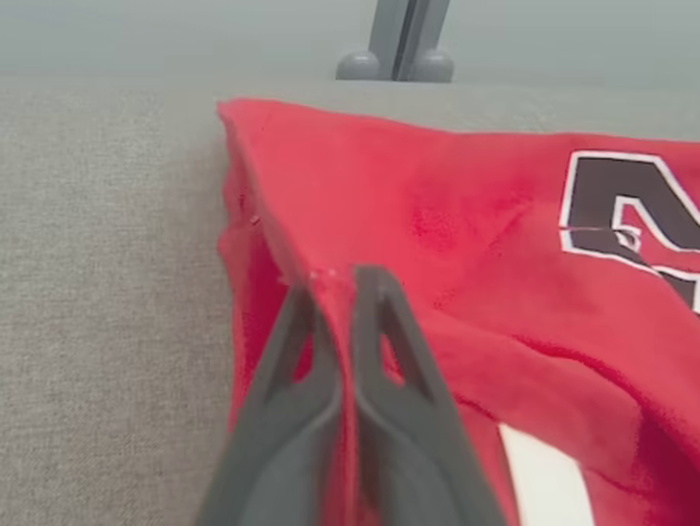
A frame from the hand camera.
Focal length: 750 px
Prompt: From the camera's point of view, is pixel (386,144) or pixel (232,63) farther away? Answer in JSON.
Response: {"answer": "pixel (232,63)"}

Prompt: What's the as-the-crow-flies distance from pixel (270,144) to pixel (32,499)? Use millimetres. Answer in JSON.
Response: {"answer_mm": 145}

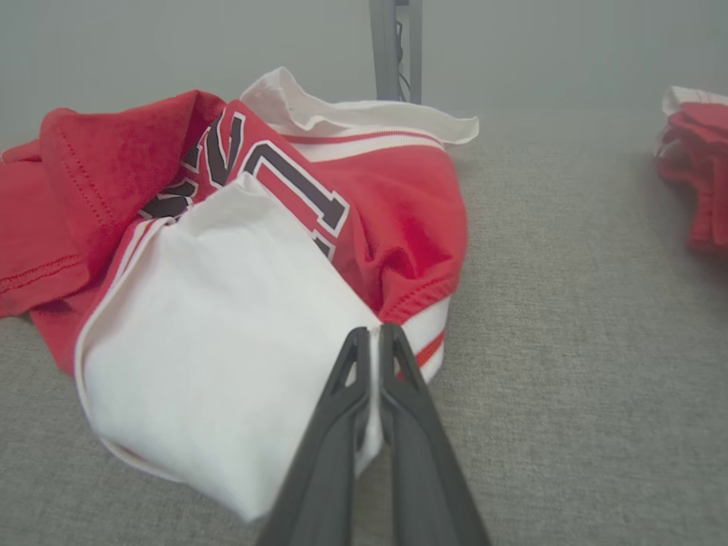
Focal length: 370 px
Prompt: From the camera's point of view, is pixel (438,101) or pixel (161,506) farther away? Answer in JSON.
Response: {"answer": "pixel (438,101)"}

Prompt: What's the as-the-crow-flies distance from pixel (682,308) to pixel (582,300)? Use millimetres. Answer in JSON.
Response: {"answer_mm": 39}

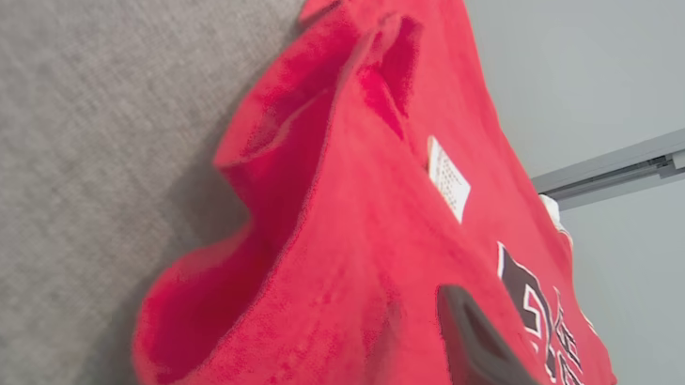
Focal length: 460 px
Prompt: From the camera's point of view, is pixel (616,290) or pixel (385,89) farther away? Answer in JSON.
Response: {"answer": "pixel (616,290)"}

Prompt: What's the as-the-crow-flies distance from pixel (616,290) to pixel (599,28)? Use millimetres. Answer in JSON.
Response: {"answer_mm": 411}

